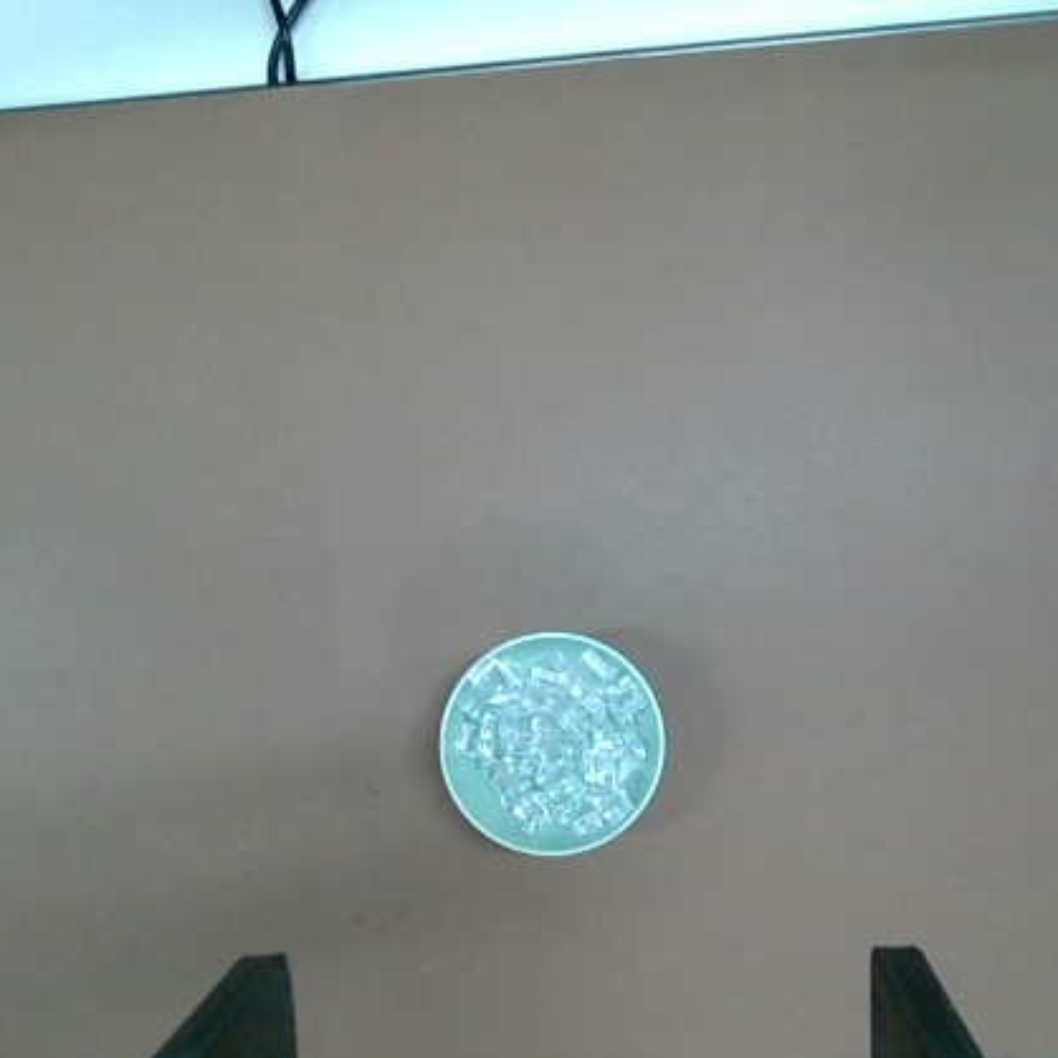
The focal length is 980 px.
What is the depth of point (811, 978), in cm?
65.3
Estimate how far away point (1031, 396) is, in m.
0.66
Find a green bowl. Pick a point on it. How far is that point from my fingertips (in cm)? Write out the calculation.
Where the fingertips would meet: at (584, 968), depth ≈ 16.4 cm
Green bowl: at (472, 790), depth ≈ 59.6 cm
Forward = object depth − fingertip depth = 59.6 − 16.4 = 43.2 cm
Right of the fingertips ≈ -9.6 cm
Down from the fingertips ≈ 4.9 cm
Total distance = √(forward² + right² + down²) = √(43.2² + (-9.6)² + 4.9²) = 44.5 cm
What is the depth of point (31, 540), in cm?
60.9
